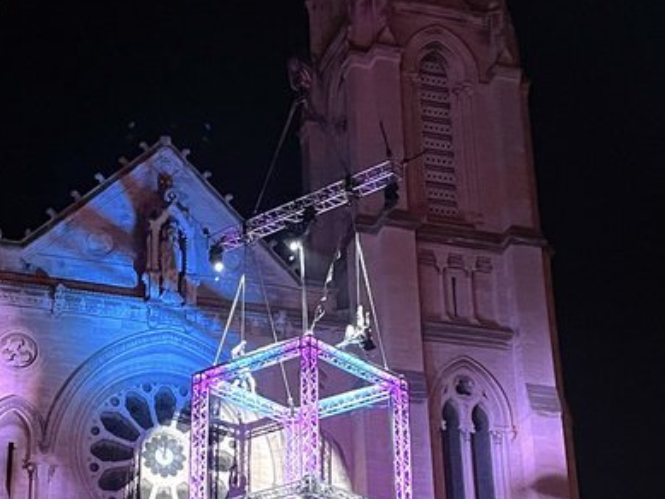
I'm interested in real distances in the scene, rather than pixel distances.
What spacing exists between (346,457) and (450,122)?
920 centimetres

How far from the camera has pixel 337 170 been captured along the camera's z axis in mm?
33370

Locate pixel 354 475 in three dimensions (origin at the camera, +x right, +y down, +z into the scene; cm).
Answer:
(44, 451, 2760)

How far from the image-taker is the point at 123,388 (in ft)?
89.9

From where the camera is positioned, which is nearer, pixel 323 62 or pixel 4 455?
pixel 4 455

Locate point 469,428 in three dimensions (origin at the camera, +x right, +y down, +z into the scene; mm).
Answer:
(2861, 3767, 29440)

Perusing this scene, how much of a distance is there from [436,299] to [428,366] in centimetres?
167

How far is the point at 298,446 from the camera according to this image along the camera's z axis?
25633mm

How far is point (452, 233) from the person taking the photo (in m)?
31.3

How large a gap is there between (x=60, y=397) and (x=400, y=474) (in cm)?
667

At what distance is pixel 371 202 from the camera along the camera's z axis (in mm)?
30224

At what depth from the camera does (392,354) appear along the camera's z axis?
1124 inches

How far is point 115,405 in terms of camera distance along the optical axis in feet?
89.5

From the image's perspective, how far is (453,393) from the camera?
1167 inches

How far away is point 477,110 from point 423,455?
942cm

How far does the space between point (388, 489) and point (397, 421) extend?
1.72 m

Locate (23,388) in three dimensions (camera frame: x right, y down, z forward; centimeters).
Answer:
(-596, 268, 2641)

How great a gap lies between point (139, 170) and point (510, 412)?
9393 mm

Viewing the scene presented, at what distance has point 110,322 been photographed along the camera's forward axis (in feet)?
90.4

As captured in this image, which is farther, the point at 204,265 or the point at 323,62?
the point at 323,62

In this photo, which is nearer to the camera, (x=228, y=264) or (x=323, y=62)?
(x=228, y=264)
